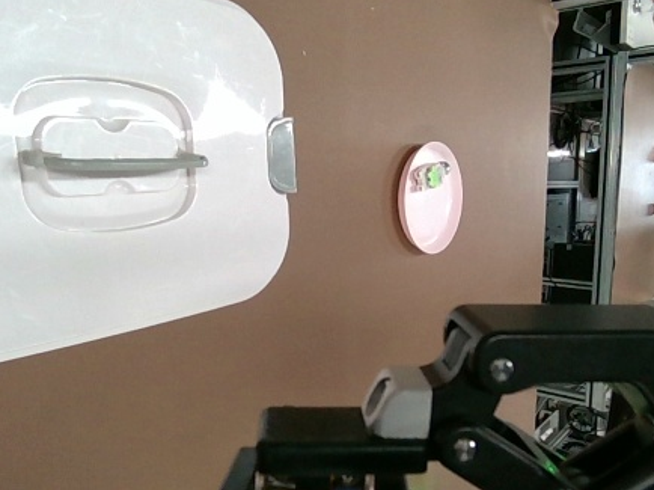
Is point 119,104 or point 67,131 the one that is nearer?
point 67,131

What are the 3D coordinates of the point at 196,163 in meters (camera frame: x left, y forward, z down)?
(0.092, 0.426, -0.057)

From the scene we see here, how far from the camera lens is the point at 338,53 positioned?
2.563 feet

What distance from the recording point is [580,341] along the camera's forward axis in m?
0.13

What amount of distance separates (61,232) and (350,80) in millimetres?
524

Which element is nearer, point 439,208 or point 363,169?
point 363,169

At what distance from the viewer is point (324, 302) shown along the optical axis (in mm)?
793

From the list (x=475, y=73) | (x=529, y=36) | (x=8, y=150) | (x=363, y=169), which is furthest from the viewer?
(x=529, y=36)

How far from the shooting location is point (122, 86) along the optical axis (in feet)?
1.30

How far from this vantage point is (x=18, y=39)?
0.34 metres

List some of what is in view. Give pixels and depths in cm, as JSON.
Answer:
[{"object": "switch", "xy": [433, 177], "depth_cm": 95.1}]

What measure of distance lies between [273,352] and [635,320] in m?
0.61

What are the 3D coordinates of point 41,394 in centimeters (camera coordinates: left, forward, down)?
(24.9, 51.3, 13.1)

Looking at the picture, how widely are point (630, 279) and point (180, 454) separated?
1853mm

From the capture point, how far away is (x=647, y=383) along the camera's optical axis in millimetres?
134

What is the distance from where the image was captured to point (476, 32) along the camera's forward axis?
1.06m

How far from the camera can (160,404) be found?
605mm

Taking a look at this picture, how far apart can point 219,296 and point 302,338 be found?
0.32 meters
